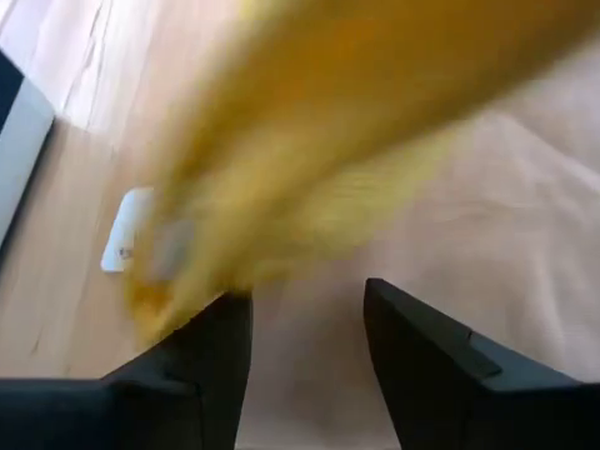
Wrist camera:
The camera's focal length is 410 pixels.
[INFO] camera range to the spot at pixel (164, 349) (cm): 6.5
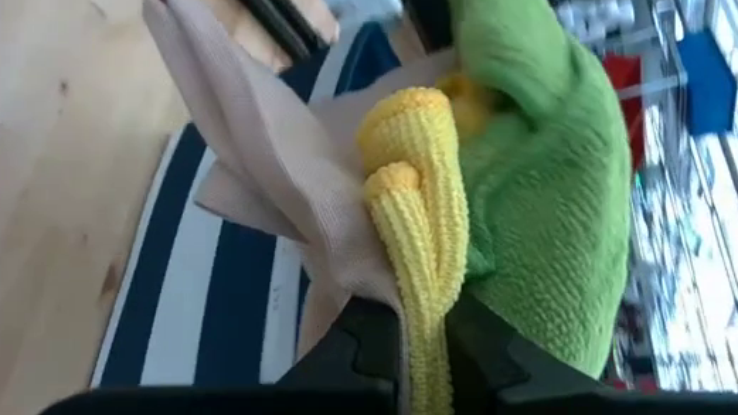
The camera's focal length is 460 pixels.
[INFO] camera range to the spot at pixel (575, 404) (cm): 4.1
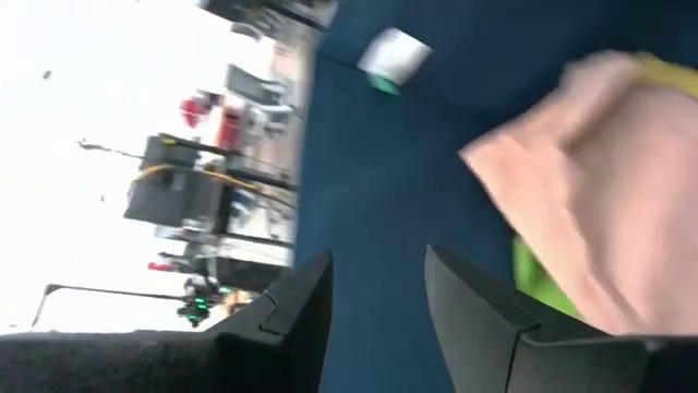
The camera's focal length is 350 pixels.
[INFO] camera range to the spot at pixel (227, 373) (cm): 3.5
